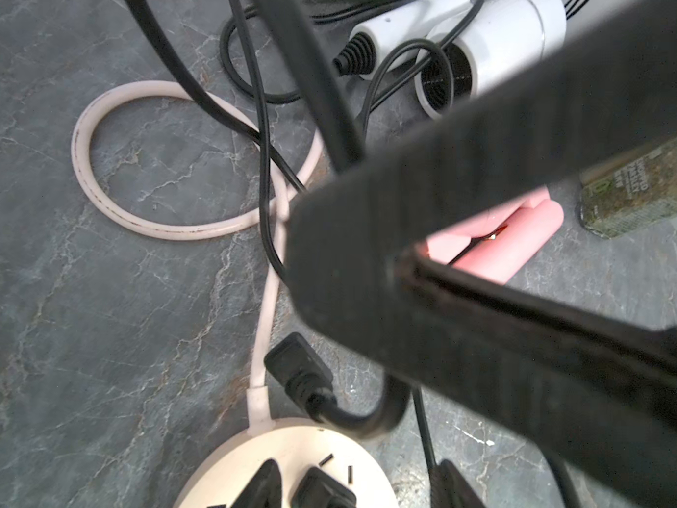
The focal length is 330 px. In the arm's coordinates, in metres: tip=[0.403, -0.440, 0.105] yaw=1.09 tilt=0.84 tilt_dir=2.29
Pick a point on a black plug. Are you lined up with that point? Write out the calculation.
Black plug: at (325, 498)
Spot straight below the gripper: (305, 440)
Gap right in the image: about 0.007 m
Gap up in the image: about -0.019 m
Image right, in the arm's axes = (cos(yaw), sin(yaw)) = (cos(1.09), sin(1.09)) = (0.462, 0.887)
Image up, in the arm's axes = (-sin(yaw), cos(yaw)) = (-0.887, 0.462)
Move = gap right * image right + gap up * image up = 0.007 * (0.462, 0.887) + (-0.019) * (-0.887, 0.462) = (0.020, -0.003) m
New position = tip + move = (0.403, -0.440) + (0.020, -0.003) = (0.423, -0.443) m
Length of the move = sqrt(0.020^2 + (-0.003)^2) = 0.02022 m
Lined up (within 0.02 m)? 0.02022 >= 0.02, so no
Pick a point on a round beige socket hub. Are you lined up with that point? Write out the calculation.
Round beige socket hub: at (228, 480)
Spot straight below the gripper: (305, 440)
Gap right in the image: about -0.032 m
Gap up in the image: about -0.013 m
Image right, in the arm's axes = (cos(yaw), sin(yaw)) = (cos(1.09), sin(1.09)) = (0.462, 0.887)
Image up, in the arm's axes = (-sin(yaw), cos(yaw)) = (-0.887, 0.462)
Move = gap right * image right + gap up * image up = -0.032 * (0.462, 0.887) + (-0.013) * (-0.887, 0.462) = (-0.003, -0.034) m
New position = tip + move = (0.403, -0.440) + (-0.003, -0.034) = (0.400, -0.474) m
Length of the move = sqrt((-0.003)^2 + (-0.034)^2) = 0.034 m
Lined up (within 0.02 m)? 0.034 >= 0.02, so no
